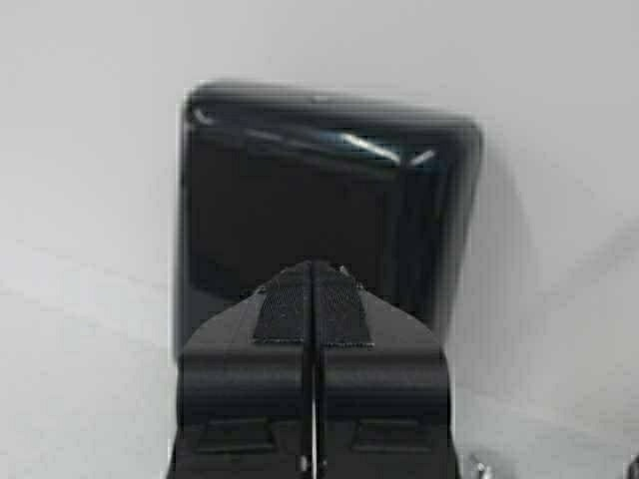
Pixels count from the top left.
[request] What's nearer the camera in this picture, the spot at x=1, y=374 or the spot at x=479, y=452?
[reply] The spot at x=479, y=452.
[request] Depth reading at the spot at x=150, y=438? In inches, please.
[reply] Around 31.5 inches.
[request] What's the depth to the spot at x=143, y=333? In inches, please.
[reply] Around 40.2 inches.
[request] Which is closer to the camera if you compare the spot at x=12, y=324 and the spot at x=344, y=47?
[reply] The spot at x=344, y=47.
